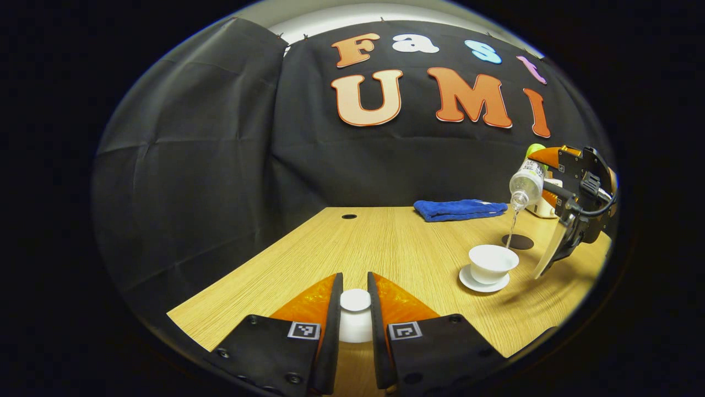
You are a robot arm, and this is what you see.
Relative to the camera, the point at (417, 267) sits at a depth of 30 centimetres.
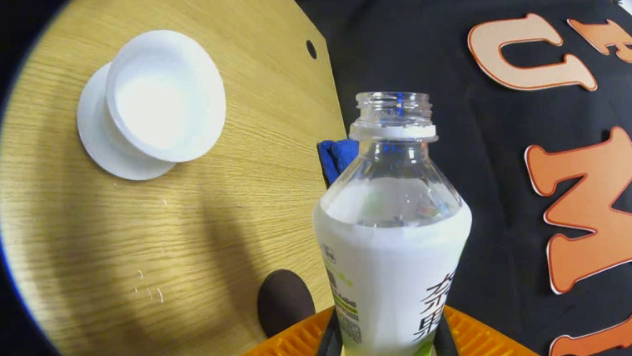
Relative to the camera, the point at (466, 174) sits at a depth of 45 centimetres.
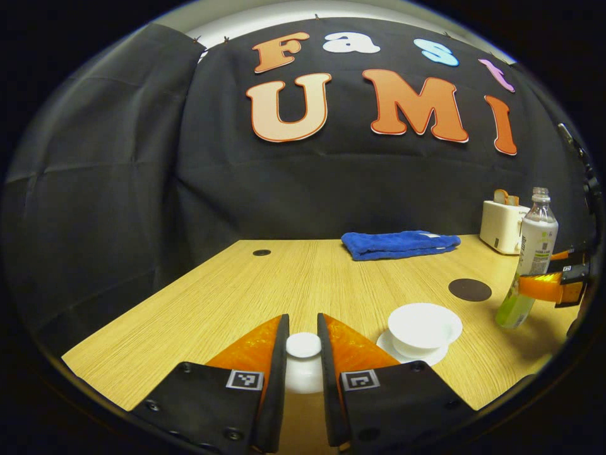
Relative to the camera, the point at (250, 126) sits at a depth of 66 centimetres.
